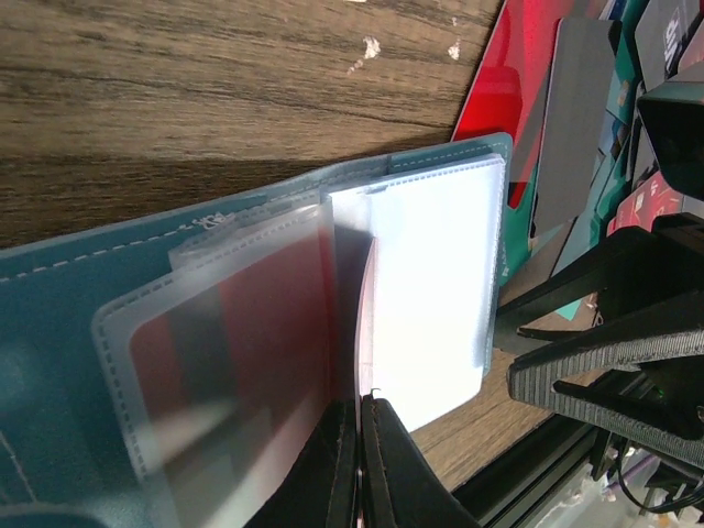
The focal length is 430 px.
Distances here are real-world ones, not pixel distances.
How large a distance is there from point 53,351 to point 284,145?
6.3cm

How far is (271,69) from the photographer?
0.094 meters

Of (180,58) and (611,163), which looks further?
(611,163)

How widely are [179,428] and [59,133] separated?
0.067m

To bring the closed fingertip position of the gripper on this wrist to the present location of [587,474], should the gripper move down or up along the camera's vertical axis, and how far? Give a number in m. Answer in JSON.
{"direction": "down", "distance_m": 0.154}

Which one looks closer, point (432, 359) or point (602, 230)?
point (432, 359)

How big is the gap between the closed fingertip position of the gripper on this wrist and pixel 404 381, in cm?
5.4

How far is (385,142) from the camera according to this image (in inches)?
4.77

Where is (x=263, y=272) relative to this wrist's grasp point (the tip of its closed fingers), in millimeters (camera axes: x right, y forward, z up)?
(-23, 7, 34)

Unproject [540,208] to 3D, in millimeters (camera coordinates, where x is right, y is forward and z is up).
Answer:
(81, 189, 26)

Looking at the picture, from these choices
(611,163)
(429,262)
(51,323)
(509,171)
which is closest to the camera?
(51,323)

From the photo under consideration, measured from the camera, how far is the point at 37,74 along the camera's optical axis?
6.9 cm

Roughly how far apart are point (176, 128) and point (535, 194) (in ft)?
0.485

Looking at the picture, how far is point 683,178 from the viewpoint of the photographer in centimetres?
16.1

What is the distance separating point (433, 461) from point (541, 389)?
7.3cm

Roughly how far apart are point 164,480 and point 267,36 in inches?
4.09

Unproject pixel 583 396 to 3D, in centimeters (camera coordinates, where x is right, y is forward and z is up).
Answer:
(8.2, 15.4, -4.6)

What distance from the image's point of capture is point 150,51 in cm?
7.8

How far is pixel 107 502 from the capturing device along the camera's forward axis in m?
0.093

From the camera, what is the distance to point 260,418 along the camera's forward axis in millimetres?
115

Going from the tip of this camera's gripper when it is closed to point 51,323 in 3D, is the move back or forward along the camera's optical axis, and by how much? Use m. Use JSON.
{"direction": "back", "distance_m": 0.017}

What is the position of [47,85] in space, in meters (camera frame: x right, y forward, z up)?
(-0.051, 0.070, 0.030)

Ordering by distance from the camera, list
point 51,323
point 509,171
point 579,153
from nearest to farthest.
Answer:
point 51,323 → point 509,171 → point 579,153

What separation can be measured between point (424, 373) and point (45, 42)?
0.133 meters

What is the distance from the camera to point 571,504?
0.366 metres

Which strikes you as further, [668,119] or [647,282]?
[647,282]

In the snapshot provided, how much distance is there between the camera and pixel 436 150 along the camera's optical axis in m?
0.132
